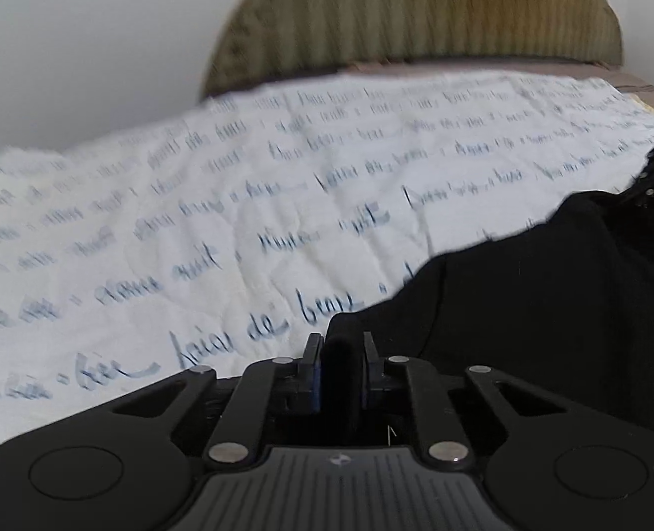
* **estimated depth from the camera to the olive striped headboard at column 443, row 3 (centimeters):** 84.4
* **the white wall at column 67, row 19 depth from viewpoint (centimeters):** 52.7
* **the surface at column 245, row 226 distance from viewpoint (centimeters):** 26.7
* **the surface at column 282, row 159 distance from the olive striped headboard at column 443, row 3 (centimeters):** 90.0
